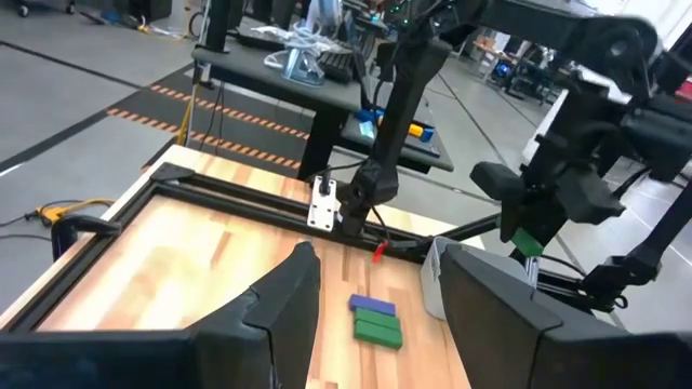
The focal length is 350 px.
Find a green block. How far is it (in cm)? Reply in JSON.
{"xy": [371, 333], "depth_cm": 52.5}
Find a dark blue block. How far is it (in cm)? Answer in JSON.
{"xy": [359, 302], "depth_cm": 56.9}
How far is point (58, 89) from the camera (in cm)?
236.3
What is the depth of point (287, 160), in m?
2.51
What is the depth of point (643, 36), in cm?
34.1
